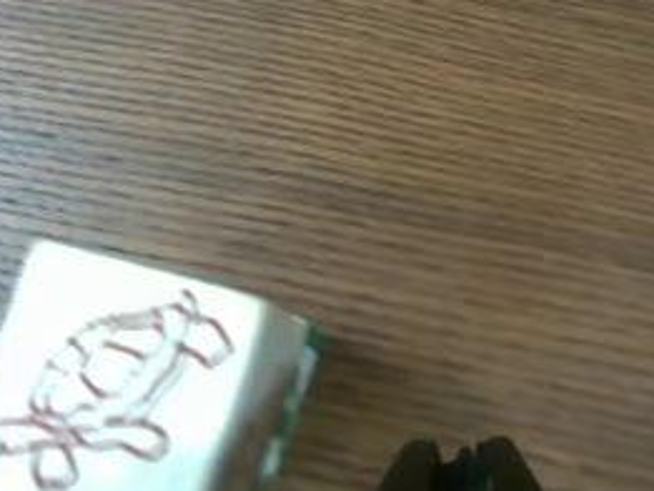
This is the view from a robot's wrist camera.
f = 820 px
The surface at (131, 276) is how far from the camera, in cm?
10.2 centimetres
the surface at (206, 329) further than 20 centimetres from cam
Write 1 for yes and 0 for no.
0
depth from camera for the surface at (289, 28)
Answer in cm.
17.0 centimetres
